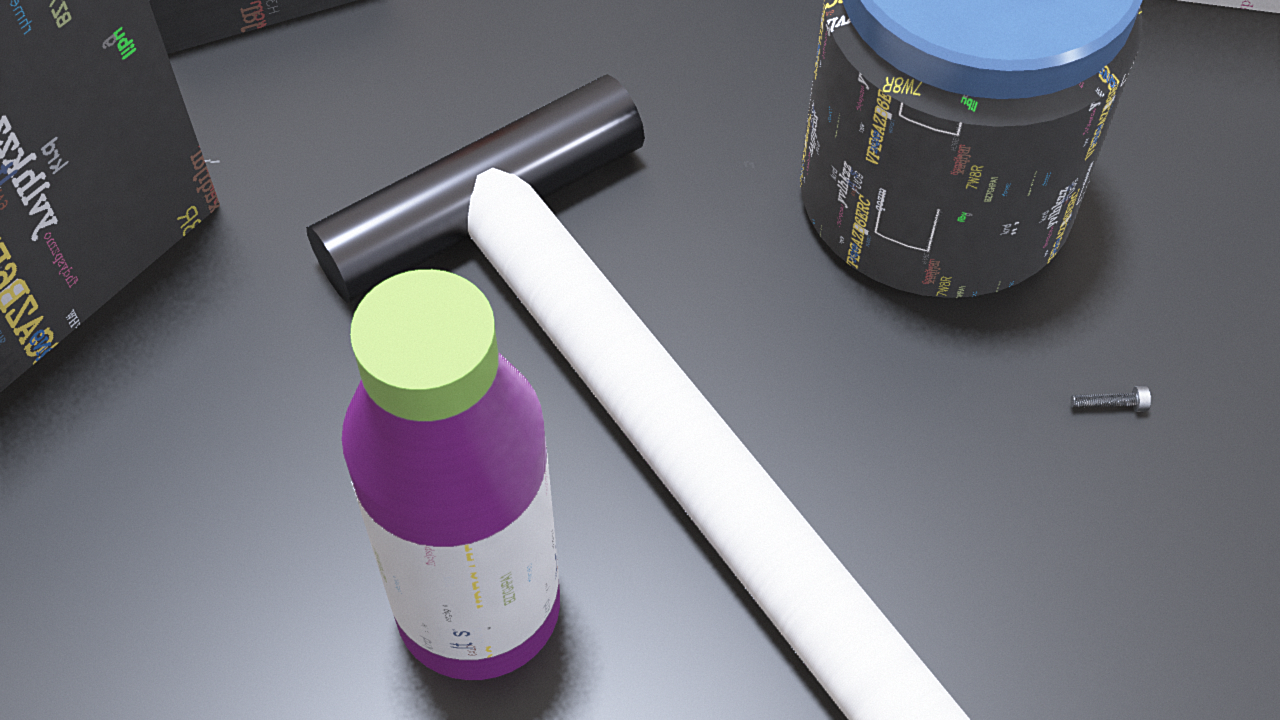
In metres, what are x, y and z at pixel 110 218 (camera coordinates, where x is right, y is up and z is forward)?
(-0.160, 0.043, 0.494)

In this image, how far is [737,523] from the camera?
1.469ft

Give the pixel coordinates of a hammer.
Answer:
(632, 377)

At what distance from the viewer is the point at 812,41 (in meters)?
0.575

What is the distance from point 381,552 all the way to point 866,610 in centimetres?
13.0

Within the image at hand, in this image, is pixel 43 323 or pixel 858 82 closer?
pixel 858 82

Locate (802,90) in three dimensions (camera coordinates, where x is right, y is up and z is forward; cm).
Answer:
(5.6, 9.3, 56.3)

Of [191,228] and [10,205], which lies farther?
[191,228]

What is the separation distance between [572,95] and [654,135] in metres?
0.037

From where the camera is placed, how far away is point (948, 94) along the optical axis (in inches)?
17.34

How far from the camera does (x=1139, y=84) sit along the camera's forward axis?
1.852 feet

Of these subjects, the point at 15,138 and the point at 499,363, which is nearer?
the point at 499,363

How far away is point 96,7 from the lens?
1.448 ft

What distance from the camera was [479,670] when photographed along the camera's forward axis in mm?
443

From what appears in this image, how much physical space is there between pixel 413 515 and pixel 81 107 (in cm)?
17.5

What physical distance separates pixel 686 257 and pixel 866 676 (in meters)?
0.159

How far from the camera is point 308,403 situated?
49.5 centimetres

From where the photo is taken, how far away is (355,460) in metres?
0.369
